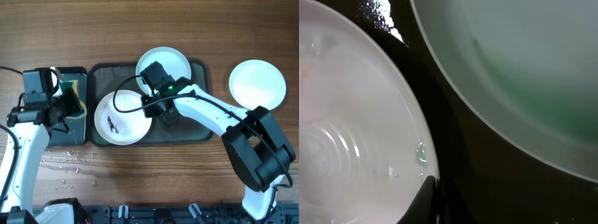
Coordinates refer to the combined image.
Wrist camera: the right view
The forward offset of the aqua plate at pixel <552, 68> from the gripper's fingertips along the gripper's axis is 1.8 centimeters.
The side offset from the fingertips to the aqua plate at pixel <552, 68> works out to 5.1 centimeters to the right.
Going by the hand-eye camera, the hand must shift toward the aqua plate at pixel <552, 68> up.
